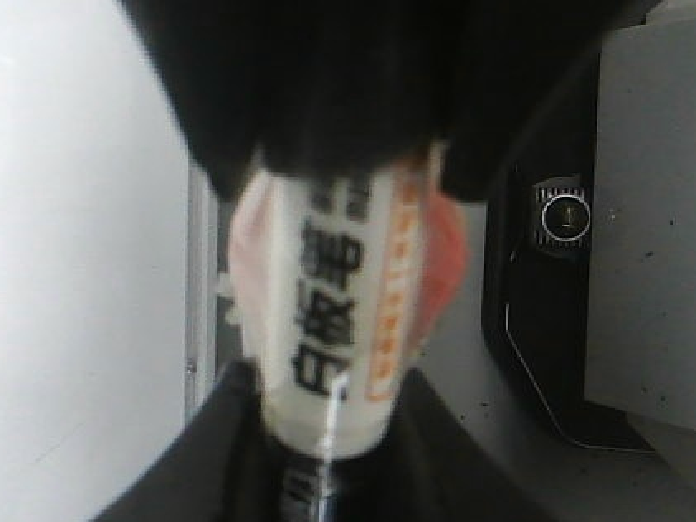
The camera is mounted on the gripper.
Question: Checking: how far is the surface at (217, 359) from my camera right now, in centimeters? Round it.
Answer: ~39 cm

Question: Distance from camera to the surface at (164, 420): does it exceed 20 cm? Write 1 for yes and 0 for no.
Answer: 1

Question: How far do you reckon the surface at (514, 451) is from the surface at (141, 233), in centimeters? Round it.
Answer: ~79 cm

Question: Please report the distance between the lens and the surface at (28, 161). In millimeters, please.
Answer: ~303 mm

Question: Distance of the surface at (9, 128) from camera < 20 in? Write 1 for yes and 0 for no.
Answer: 1

